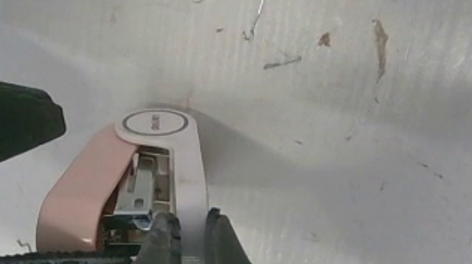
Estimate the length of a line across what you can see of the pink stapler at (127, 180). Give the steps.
True size ≈ 4.0 cm
Endpoints: (60, 178), (205, 184)
Size in pixels = sqrt((205 - 60)^2 + (184 - 178)^2) = 145 px
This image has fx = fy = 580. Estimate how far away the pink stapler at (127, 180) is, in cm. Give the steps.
Depth = focal length * true size / size in pixels = 580 * 4.0 / 145 = 16.0 cm
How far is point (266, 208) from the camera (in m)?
0.189
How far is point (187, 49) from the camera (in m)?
0.194
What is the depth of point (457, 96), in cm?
15.5
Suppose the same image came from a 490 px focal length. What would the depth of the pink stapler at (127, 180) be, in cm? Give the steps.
Depth = focal length * true size / size in pixels = 490 * 4.0 / 145 = 13.5 cm
